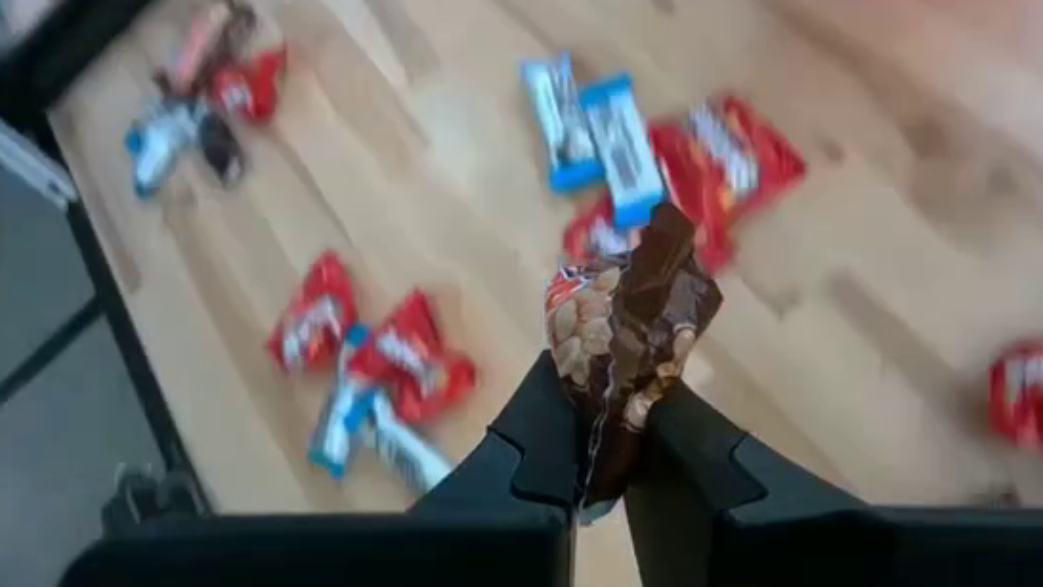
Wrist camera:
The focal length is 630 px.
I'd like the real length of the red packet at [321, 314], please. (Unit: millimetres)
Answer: I'd say 75 mm.
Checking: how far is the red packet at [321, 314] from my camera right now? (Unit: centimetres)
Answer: Around 40.6 cm.
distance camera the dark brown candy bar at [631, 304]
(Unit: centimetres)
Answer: 8.5 cm from the camera.
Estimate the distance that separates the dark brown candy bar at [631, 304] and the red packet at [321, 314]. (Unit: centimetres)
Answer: That's roughly 36.0 cm.
